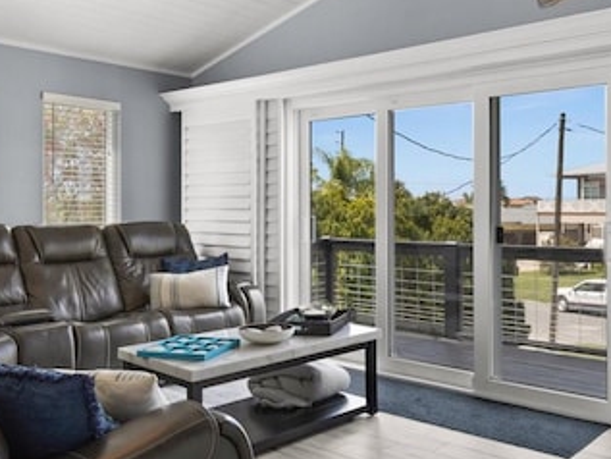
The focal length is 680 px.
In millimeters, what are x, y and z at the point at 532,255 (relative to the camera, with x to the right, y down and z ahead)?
(1378, 156, 3974)

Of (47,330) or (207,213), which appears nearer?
(47,330)

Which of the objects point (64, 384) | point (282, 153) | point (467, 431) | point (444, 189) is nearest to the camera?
point (64, 384)

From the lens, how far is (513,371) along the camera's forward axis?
4.11 metres

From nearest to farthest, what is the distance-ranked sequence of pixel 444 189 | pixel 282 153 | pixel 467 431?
1. pixel 467 431
2. pixel 444 189
3. pixel 282 153

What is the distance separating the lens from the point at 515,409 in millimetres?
3911

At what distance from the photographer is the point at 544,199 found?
3.89 meters

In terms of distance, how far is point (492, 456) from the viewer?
126 inches

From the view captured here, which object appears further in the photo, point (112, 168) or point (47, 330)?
point (112, 168)

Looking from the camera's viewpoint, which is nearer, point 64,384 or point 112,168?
point 64,384

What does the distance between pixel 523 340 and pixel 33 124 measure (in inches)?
157

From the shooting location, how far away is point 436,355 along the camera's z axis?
178 inches

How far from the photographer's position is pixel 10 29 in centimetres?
510

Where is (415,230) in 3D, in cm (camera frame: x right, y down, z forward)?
(77, 0, 461)

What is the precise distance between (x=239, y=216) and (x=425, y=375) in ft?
6.92

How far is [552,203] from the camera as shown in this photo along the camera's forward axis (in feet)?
12.6

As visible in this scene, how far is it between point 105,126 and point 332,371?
3245mm

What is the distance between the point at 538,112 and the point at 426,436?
77.4 inches

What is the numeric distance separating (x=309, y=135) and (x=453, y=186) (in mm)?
1415

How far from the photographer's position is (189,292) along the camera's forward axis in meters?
4.89

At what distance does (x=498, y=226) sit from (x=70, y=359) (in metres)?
2.68

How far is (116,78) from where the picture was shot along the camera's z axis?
5942 millimetres

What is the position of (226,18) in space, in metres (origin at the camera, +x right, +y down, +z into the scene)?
(-0.61, -1.67, 5.37)
